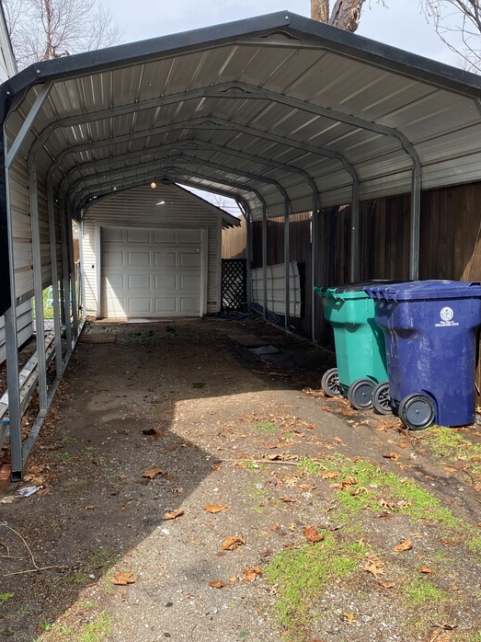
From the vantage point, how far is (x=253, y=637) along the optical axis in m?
2.52

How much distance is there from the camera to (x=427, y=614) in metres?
2.67

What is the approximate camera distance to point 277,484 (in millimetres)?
4163

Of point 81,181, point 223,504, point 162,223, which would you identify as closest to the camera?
point 223,504

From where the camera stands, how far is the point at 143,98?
5916 mm

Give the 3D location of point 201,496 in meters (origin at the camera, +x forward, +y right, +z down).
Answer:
(3.99, -0.28, 1.27)

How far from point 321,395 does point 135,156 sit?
5415mm

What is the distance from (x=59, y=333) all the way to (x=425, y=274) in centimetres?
519

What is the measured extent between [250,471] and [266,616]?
1753 mm

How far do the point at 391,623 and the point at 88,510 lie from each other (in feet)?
7.09

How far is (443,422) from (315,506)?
227 cm

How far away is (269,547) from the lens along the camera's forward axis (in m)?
3.28

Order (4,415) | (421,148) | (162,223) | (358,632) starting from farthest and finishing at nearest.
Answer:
(162,223) → (421,148) → (4,415) → (358,632)

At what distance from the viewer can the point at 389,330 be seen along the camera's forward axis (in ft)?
18.3

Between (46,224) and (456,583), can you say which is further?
(46,224)

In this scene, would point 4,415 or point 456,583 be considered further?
point 4,415

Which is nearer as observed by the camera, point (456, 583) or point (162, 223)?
point (456, 583)

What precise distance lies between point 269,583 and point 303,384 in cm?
483

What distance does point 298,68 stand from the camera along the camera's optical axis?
554cm

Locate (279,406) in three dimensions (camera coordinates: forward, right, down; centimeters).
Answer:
(625, 44, 98)

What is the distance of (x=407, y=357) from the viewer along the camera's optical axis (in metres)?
5.40

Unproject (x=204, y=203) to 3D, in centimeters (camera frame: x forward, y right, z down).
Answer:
(1548, -101, -332)

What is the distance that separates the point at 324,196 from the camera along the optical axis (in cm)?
1019
